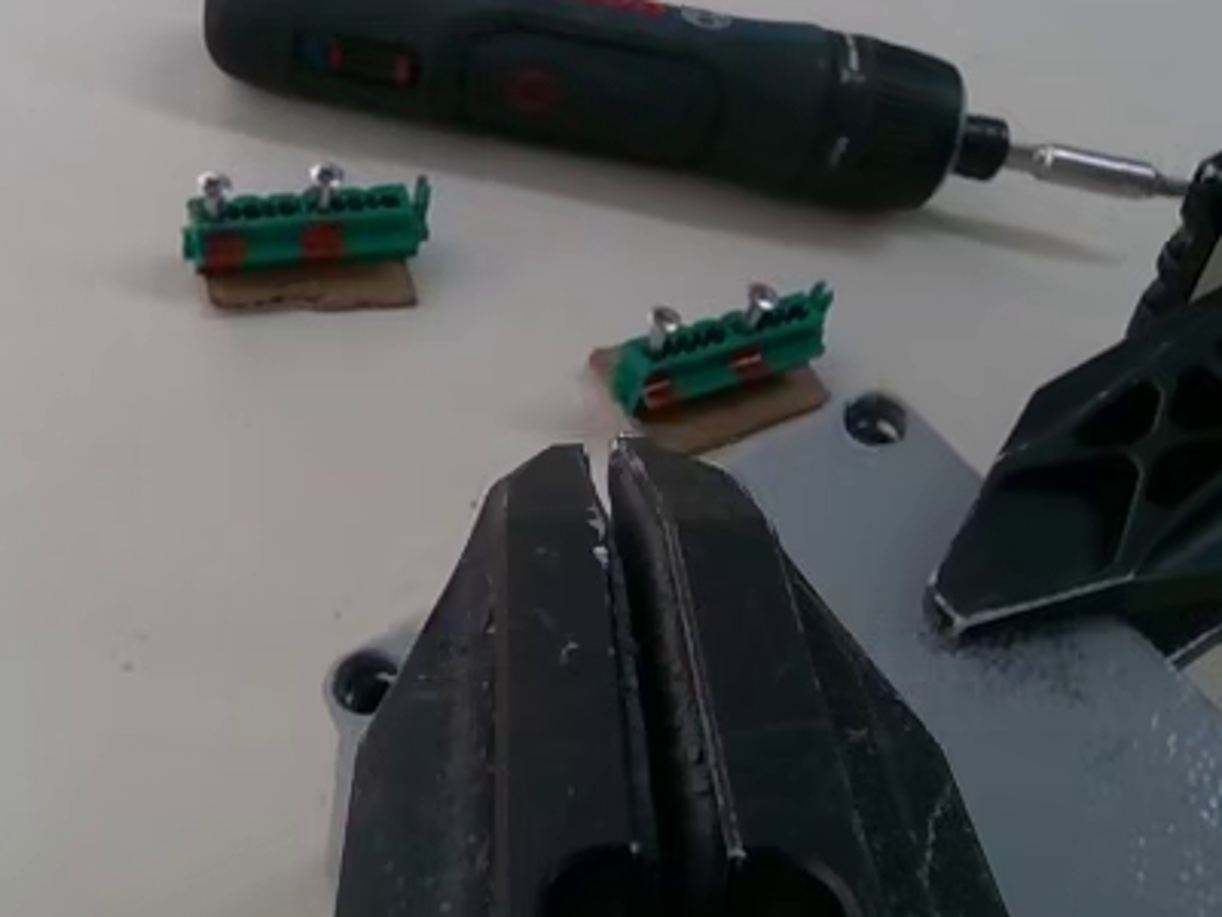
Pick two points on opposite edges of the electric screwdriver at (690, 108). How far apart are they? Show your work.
Actual size ≈ 3.5 cm
Opposite edges: (678, 168), (710, 12)
Apparent size = √((710 − 678)² + (168 − 12)²) = 159 px
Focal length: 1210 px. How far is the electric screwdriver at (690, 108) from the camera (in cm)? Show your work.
Distance = focal length × actual size ÷ apparent size = 1210 × 3.5 ÷ 159 = 26.6 cm
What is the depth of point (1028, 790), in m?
0.113
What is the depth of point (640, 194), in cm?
27.9
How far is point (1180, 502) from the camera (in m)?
0.122
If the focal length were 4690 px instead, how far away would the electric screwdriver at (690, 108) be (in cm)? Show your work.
Distance = focal length × actual size ÷ apparent size = 4690 × 3.5 ÷ 159 = 103.2 cm
